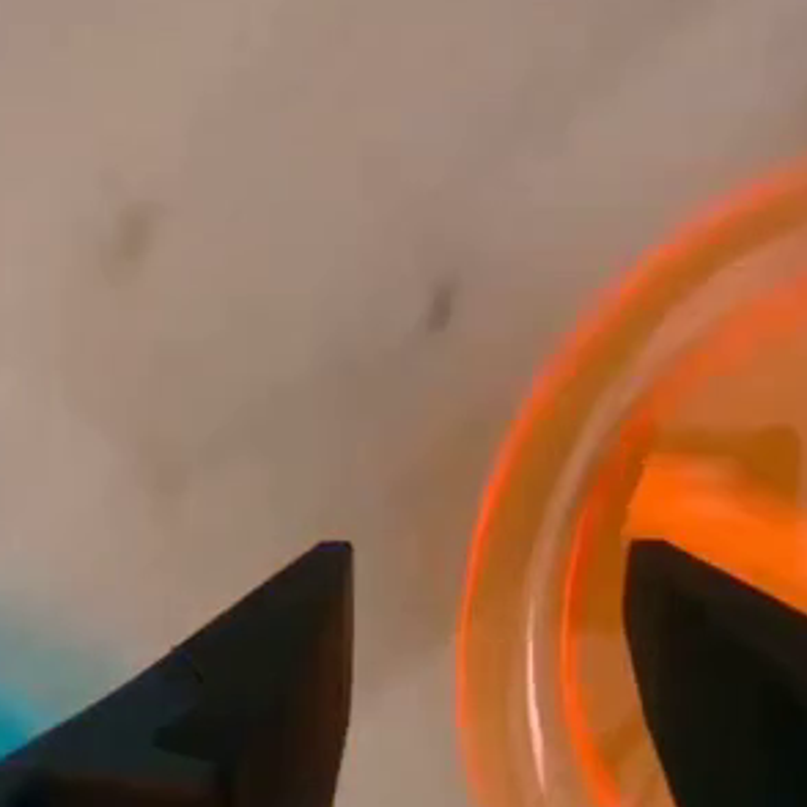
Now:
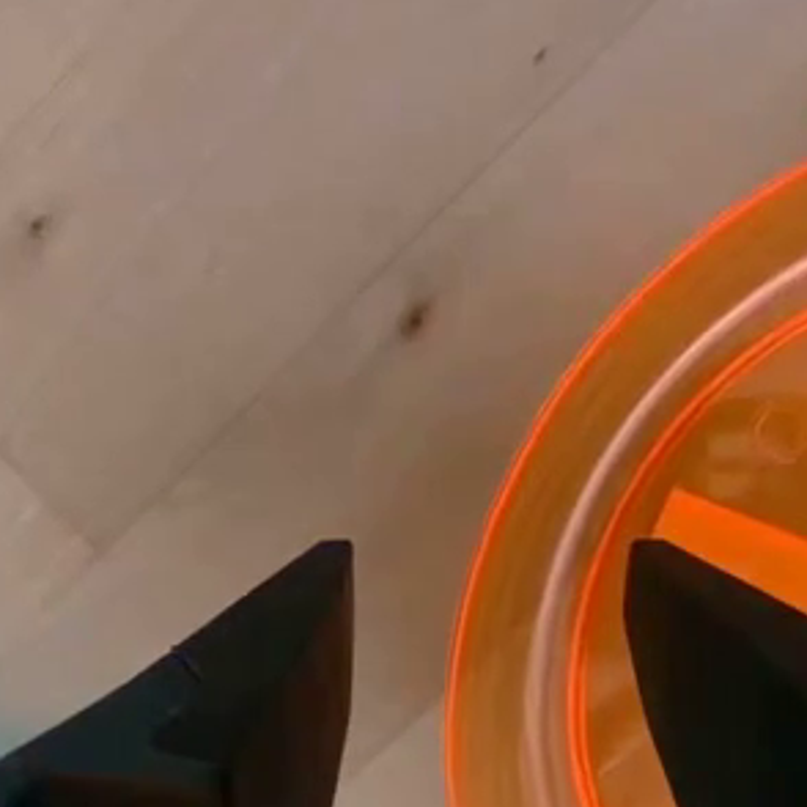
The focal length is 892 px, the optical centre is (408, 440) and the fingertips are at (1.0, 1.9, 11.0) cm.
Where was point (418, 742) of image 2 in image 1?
[429, 681]
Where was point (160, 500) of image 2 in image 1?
[220, 457]
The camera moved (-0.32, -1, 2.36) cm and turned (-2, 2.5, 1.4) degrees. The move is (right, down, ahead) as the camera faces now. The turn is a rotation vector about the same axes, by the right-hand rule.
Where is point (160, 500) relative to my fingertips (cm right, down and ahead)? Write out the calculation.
Match in image 1: (220, 457)
Lens distortion: small
Corrected for the turn = (220, 457) rotated by (2, -2.5, -1.4) degrees = (179, 431)
Disparity in y = 431 - 500 = -69 px
Pixels from centre = 431 - 440 = -9 px
Depth = (focal length * move down - pixels from centre * move ahead) / disparity = (892 * (-1) - (-9) * 2.36) / (-69) = (-892 - (-21.24)) / (-69) = -870.76 / (-69) = 12.6 cm
Right of the camera = (x - centre x) * depth / focal length = (160 - 408) * 12.6 / 892 = -3.5 cm
Down from the camera = (y - centre y) * depth / focal length = (500 - 440) * 12.6 / 892 = 0.8 cm
From the fingertips = (right, down, depth) - fingertips = (-3.5, 0.8, 12.6) - (1.0, 1.9, 11.0) = (-4.5, -1.1, 1.6) cm
Is that point where the fingertips would close? no
